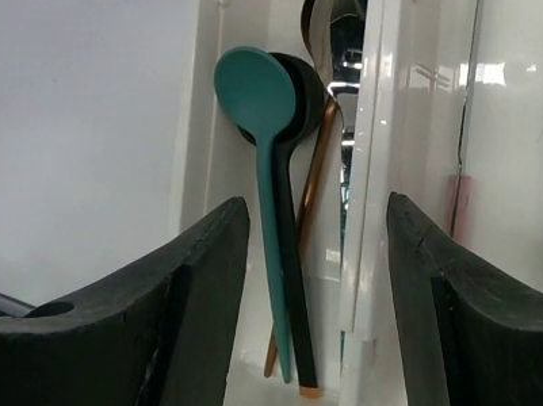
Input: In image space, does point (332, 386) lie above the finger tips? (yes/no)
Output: No.
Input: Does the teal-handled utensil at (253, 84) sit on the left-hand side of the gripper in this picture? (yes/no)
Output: Yes.
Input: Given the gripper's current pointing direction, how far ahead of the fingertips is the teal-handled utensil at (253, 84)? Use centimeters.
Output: 10
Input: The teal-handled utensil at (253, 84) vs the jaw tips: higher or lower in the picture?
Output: Higher.
